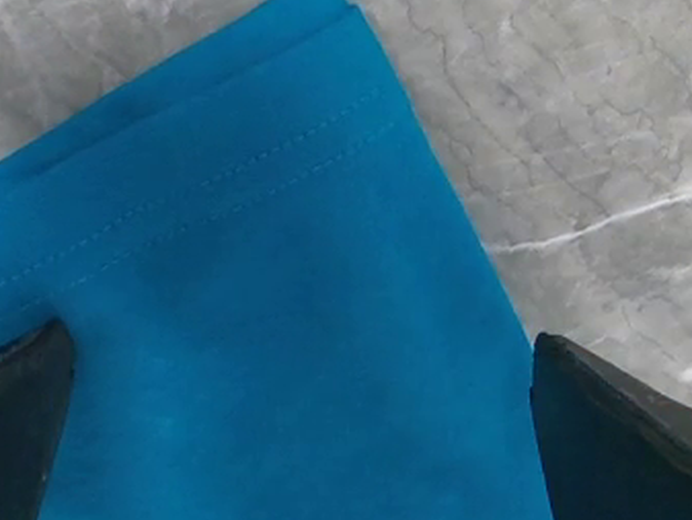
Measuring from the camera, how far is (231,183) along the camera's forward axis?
0.148m

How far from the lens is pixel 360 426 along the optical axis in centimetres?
17.0

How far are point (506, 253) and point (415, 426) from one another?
0.136 feet

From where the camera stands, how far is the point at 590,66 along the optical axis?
0.157 meters

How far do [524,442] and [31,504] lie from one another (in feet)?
0.340

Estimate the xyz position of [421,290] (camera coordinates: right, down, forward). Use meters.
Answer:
(0.015, 0.006, 0.163)

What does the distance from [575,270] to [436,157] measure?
0.041 meters

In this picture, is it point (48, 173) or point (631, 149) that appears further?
point (631, 149)

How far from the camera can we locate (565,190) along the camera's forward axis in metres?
0.164

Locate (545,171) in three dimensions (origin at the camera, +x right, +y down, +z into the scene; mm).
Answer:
(40, -18, 162)

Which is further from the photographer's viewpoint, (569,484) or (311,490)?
(311,490)

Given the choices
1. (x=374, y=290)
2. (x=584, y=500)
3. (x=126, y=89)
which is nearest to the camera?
(x=584, y=500)

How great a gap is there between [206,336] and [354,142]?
0.047 m

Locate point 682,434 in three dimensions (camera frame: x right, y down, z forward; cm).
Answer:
(4.0, 2.1, 9.5)

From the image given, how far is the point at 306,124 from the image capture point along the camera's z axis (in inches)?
5.81

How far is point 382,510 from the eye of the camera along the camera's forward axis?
0.584 ft

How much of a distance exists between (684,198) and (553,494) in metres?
0.074

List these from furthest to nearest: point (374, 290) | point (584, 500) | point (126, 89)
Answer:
point (374, 290) → point (126, 89) → point (584, 500)

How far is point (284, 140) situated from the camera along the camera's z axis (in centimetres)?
14.8

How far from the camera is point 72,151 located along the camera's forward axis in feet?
0.463

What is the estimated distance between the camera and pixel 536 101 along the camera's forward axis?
0.157 m

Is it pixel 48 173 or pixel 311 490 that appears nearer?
pixel 48 173

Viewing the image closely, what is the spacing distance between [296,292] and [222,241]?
0.018 metres
